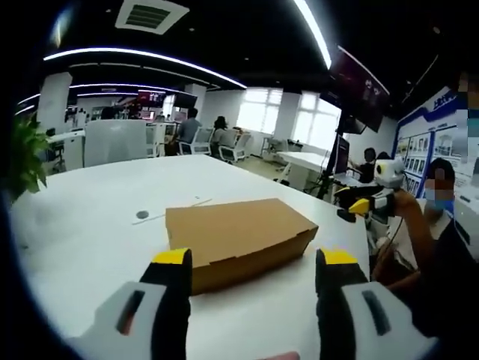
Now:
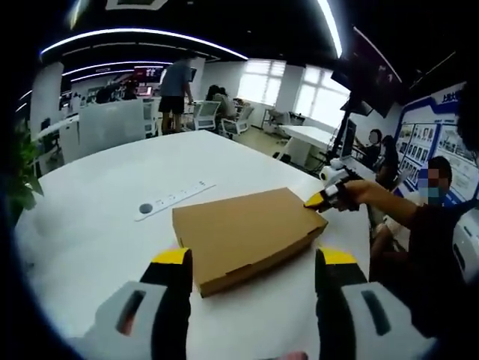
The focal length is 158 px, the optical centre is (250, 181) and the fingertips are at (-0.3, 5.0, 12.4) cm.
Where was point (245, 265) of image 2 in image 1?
[231, 257]
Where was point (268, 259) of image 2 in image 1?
[256, 255]
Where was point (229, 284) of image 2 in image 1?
[219, 282]
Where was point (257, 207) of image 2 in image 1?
[247, 211]
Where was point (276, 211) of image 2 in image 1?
[265, 215]
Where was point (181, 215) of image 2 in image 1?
[174, 216]
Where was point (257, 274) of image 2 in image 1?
[248, 277]
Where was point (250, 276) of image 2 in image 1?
[240, 277]
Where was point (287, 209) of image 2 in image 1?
[277, 215]
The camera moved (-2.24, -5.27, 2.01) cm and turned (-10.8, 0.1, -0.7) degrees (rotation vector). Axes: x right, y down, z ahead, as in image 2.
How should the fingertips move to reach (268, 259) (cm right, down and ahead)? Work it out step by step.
Match in image 1: (256, 255)
Lens distortion: small
Without the rotation = (256, 255) rotated by (10.8, -0.1, 0.7) degrees = (255, 221)
Parallax in y = 221 - 259 = -38 px
Pixels from centre = 221 - 181 = 40 px
Depth = (focal length × move down - pixels from centre × move ahead) / parallax = (158 × (-5.27) - 40 × 2.01) / (-38) = (-832.66 - 80.4) / (-38) = -913.06 / (-38) = 24.0 cm
Right of the camera ≈ 3.0 cm
Down from the camera ≈ 12.9 cm
Offset = (right, down, depth) - fingertips = (3.0, 12.9, 24.0) - (-0.3, 5.0, 12.4) = (3.3, 7.9, 11.6) cm
Is that point where the fingertips would close? no
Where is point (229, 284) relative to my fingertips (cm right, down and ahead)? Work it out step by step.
Match in image 1: (219, 282)
Lens distortion: noticeable, but triangulation still works here
Without the rotation = (219, 282) rotated by (10.8, -0.1, 0.7) degrees = (221, 244)
Parallax in y = 244 - 284 = -40 px
Pixels from centre = 244 - 181 = 63 px
Depth = (focal length × move down - pixels from centre × move ahead) / parallax = (158 × (-5.27) - 63 × 2.01) / (-40) = (-832.66 - 126.63) / (-40) = -959.29 / (-40) = 24.0 cm
Right of the camera ≈ -3.8 cm
Down from the camera ≈ 18.5 cm
Offset = (right, down, depth) - fingertips = (-3.8, 18.5, 24.0) - (-0.3, 5.0, 12.4) = (-3.5, 13.5, 11.6) cm
Is that point where the fingertips would close? no
